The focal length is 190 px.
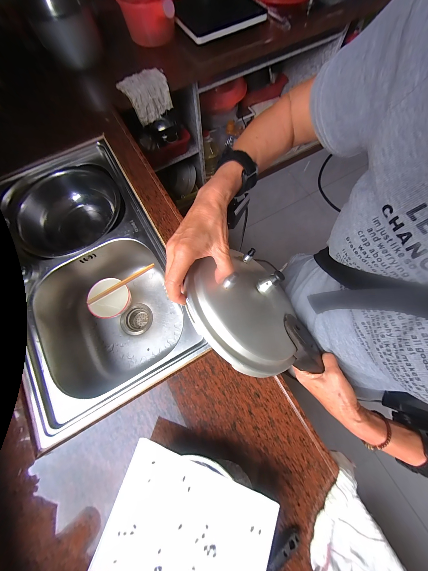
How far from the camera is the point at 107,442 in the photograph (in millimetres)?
381

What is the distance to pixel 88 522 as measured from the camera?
34.6 cm

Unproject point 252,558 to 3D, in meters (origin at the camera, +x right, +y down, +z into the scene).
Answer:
(0.058, 0.403, 0.282)

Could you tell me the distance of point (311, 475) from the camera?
0.358 metres

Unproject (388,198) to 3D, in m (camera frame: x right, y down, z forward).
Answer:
(0.143, -0.071, 0.156)

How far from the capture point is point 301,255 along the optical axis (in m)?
0.417

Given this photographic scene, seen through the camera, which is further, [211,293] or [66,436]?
[66,436]

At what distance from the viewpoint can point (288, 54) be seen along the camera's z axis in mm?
936

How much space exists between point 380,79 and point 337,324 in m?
0.257

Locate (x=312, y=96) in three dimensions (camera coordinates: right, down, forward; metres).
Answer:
(0.113, -0.218, 0.220)

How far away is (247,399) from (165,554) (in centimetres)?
24.5

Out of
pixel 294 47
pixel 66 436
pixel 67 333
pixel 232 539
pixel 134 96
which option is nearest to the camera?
pixel 232 539

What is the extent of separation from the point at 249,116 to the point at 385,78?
1.609 meters

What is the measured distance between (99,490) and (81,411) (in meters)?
0.144

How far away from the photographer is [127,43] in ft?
2.829

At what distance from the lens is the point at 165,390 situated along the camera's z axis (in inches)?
15.97

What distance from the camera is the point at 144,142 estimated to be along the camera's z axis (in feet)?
3.229

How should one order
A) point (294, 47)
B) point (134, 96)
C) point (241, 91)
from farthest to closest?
point (241, 91) > point (294, 47) > point (134, 96)

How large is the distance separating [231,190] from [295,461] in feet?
1.611

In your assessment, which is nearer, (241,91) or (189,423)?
(189,423)

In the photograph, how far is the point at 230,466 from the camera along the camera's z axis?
13.61 inches

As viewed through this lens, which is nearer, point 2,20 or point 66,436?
point 66,436

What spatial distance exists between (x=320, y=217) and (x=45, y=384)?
1909 mm
